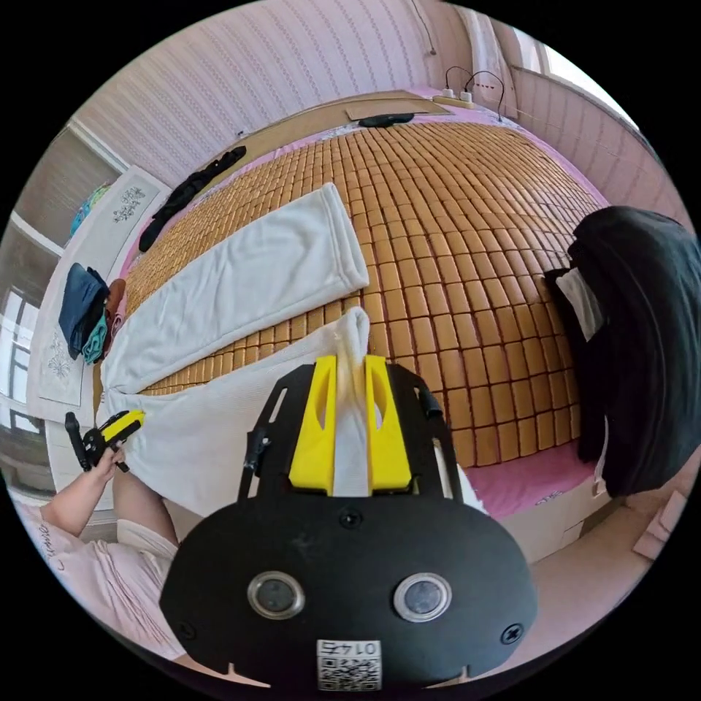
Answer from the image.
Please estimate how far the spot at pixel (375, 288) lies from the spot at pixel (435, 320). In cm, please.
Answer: 7.4 centimeters.
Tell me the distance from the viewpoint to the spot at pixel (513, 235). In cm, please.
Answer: 18.6 centimeters.
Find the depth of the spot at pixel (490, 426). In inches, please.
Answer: 6.2 inches.
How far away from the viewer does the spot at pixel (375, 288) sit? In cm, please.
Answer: 21.8 centimeters.
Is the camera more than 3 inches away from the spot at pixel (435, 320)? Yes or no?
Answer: Yes.
